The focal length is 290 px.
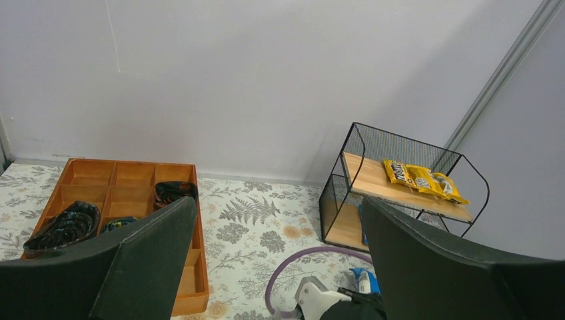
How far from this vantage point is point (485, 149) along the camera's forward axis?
2.741ft

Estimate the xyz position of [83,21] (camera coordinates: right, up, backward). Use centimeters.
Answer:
(-36.6, 26.0, -51.7)

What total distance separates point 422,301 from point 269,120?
664mm

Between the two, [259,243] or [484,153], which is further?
[484,153]

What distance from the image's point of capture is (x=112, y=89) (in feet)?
1.956

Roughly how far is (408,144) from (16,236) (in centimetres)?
81.1

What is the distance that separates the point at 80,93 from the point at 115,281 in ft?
2.163

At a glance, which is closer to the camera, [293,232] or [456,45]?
[293,232]

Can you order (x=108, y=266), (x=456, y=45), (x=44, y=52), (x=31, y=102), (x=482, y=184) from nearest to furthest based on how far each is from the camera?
1. (x=108, y=266)
2. (x=44, y=52)
3. (x=31, y=102)
4. (x=456, y=45)
5. (x=482, y=184)

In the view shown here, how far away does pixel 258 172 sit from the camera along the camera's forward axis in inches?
32.15

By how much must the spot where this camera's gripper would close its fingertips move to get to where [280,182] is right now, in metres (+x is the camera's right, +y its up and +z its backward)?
(-0.007, -0.036, -0.675)

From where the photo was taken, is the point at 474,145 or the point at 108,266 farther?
the point at 474,145

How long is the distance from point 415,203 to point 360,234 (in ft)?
0.533

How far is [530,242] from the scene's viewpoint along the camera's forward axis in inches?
27.91

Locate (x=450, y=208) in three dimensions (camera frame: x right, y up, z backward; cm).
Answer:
(37.0, -10.0, -63.1)

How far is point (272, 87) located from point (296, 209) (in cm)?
31.3

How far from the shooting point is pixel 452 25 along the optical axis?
27.32 inches

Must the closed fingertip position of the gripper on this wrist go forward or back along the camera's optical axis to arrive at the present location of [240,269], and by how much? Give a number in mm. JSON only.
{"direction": "forward", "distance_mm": 402}

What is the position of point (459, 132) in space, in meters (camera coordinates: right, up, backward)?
(0.554, 0.098, -0.898)

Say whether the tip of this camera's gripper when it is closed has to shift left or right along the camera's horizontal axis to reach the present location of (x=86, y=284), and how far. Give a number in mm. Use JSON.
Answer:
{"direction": "left", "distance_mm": 42}

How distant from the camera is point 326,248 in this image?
0.656 meters

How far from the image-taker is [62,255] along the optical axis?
0.234 ft

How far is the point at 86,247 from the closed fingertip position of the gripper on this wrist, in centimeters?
8.8

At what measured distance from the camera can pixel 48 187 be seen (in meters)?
0.583

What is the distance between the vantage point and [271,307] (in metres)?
0.489

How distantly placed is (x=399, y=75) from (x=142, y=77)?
0.615m

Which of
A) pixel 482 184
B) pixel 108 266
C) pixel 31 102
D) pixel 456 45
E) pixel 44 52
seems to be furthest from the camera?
pixel 482 184
